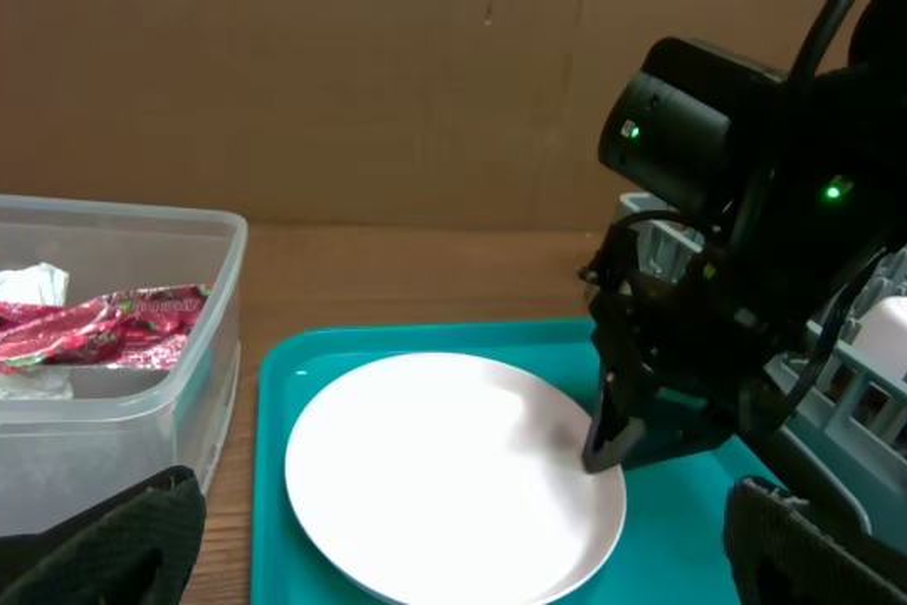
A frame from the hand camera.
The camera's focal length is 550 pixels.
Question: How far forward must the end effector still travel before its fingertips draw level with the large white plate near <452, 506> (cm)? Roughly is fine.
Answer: I'd say 15 centimetres.

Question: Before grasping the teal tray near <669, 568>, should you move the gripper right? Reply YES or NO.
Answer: YES

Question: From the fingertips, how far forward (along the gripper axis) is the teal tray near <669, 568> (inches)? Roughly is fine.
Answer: Something like 5 inches.

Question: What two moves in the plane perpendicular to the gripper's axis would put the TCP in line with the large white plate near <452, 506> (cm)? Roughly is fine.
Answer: Go 1 centimetre left and 16 centimetres down.

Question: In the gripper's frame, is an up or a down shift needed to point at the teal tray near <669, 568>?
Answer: It's down.

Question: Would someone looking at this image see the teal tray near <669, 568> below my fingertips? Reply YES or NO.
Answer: YES.

